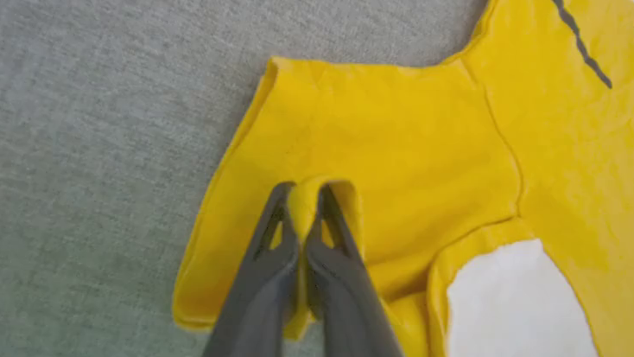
what depth is the spot at pixel (317, 4) at
Tell me briefly.
Roughly 5.1in.
Find the depth of the sleeve at (373, 129). Tell me briefly.
About 5.0in from the camera.
Can you tell how far the spot at pixel (442, 283) is from the camera? Tell me briefly.
Close to 5.2in.
Tell me the distance between the camera and the spot at pixel (464, 118). Answer in a sentence.
Its depth is about 5.7in.
In this image, which is closer: the spot at pixel (34, 330) or the spot at pixel (605, 199)? Tell me briefly.
Going with the spot at pixel (34, 330).
The spot at pixel (370, 103) — depth? Tell me briefly.
Looks like 5.1in.
